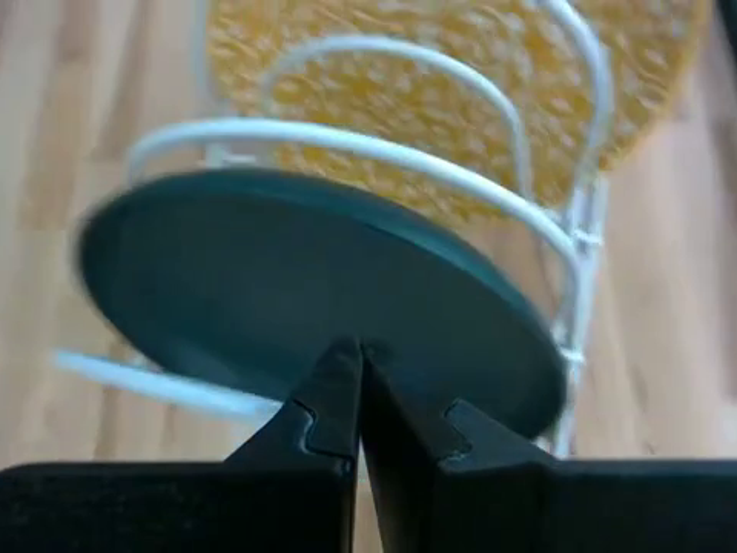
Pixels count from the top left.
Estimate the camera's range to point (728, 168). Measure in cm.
31.5

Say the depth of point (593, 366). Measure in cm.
28.6

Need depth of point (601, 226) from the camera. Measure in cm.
30.3

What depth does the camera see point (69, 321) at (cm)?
31.1

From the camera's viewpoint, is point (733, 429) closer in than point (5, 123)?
yep

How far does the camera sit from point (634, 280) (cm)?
29.8

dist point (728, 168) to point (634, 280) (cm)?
9.4

